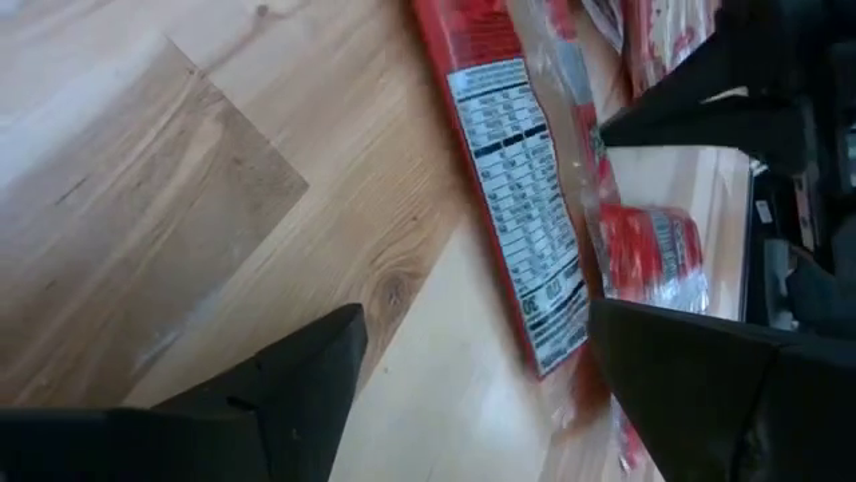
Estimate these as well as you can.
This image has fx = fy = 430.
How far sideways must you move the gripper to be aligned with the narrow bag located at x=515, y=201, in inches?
right 0.7 inches
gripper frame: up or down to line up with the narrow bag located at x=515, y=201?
up
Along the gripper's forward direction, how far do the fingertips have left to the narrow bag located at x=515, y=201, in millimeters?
approx. 43 millimeters
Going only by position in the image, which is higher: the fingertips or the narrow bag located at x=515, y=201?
the narrow bag located at x=515, y=201
